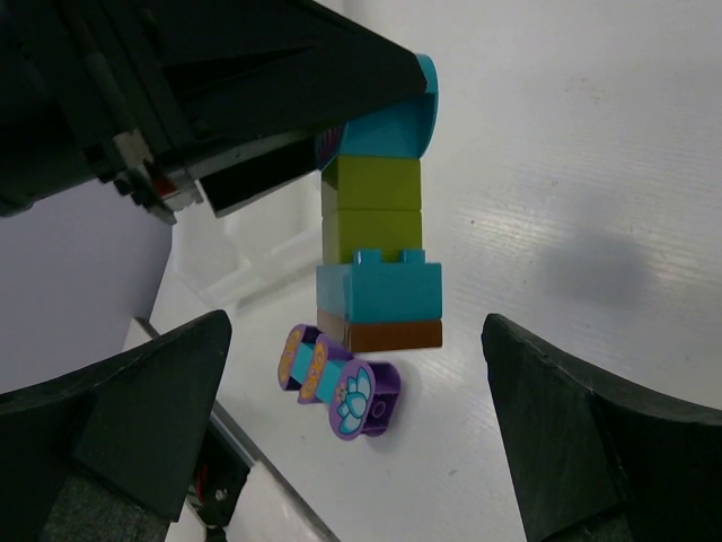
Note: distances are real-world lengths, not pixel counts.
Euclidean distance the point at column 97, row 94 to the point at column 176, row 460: 95 mm.
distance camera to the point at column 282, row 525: 404 mm.
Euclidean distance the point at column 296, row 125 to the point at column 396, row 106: 43 mm.
